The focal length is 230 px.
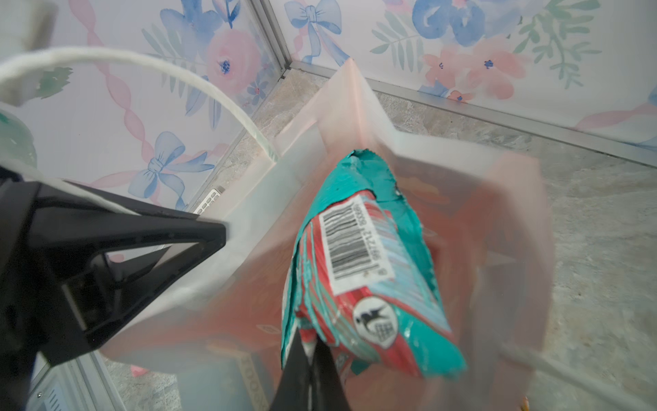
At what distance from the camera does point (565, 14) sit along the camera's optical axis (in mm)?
264

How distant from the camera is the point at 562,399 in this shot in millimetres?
247

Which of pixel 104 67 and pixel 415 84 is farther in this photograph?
pixel 415 84

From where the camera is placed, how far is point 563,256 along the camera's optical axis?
287 millimetres

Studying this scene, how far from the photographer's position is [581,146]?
326mm

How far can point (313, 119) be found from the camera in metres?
0.14

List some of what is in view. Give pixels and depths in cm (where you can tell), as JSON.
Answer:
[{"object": "white cord handle", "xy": [178, 74]}, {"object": "teal packet", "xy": [355, 256], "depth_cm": 7.4}]

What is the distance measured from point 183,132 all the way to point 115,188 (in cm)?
16.5

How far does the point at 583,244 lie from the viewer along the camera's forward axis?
0.28 meters

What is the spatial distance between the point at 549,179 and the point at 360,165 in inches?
14.80

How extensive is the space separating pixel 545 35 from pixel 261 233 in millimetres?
411

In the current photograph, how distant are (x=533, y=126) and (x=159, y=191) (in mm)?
702

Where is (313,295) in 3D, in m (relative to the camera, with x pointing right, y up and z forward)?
(0.001, -0.028, 0.076)

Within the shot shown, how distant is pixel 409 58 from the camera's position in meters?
0.41

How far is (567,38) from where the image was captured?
0.28 meters

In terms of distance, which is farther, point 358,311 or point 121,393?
point 121,393

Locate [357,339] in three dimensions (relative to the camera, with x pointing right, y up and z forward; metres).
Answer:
(0.013, -0.036, 0.067)

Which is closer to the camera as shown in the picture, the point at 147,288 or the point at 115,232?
the point at 115,232
